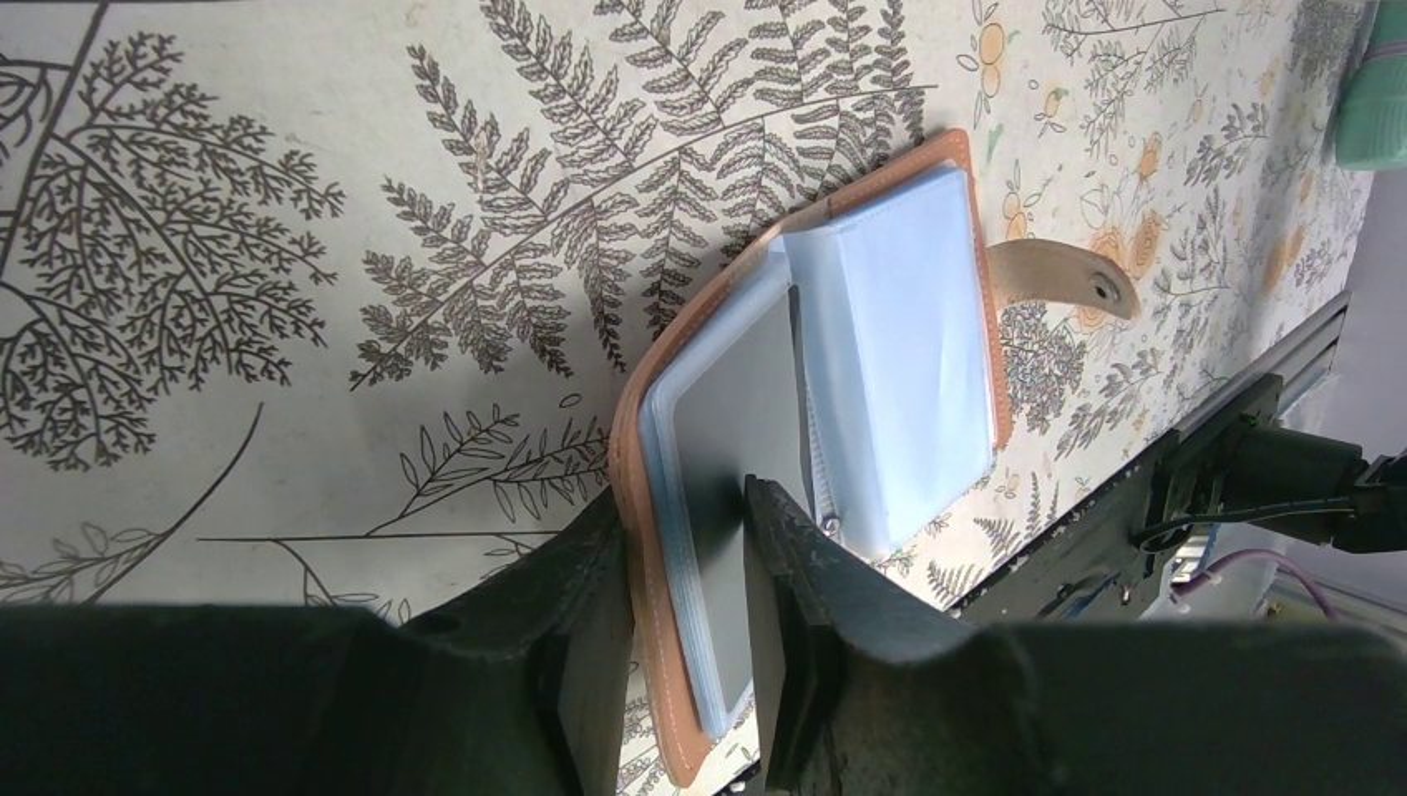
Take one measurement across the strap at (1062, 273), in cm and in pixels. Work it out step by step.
Physical span ~ 1.9 cm
Endpoints: (1061, 303), (1065, 243)
Apparent span = sqrt((1065 - 1061)**2 + (303 - 243)**2) = 60 px
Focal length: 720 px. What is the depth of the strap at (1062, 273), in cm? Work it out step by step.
Depth = focal length * physical span / apparent span = 720 * 1.9 / 60 = 22.8 cm
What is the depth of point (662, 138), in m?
0.14
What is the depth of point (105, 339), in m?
0.10
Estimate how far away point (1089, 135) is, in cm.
25.4
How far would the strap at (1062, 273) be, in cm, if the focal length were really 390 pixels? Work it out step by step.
Depth = focal length * physical span / apparent span = 390 * 1.9 / 60 = 12.3 cm
